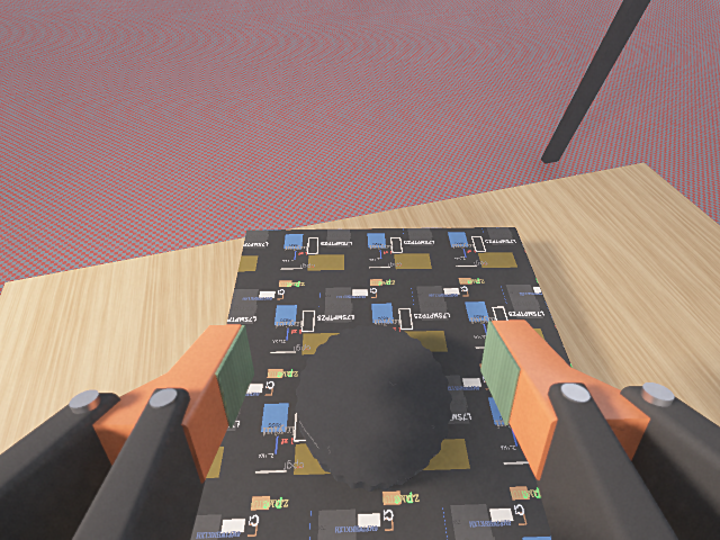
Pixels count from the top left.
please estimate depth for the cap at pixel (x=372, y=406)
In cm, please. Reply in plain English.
In this image, the depth of the cap at pixel (x=372, y=406) is roughly 13cm.
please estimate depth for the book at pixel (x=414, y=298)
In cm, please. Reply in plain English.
In this image, the depth of the book at pixel (x=414, y=298) is roughly 19cm.
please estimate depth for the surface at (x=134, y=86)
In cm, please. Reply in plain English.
In this image, the depth of the surface at (x=134, y=86) is roughly 170cm.
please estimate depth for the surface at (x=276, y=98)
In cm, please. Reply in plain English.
In this image, the depth of the surface at (x=276, y=98) is roughly 165cm.
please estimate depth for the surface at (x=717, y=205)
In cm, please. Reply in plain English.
In this image, the depth of the surface at (x=717, y=205) is roughly 127cm.
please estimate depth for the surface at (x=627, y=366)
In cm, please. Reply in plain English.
In this image, the depth of the surface at (x=627, y=366) is roughly 20cm.
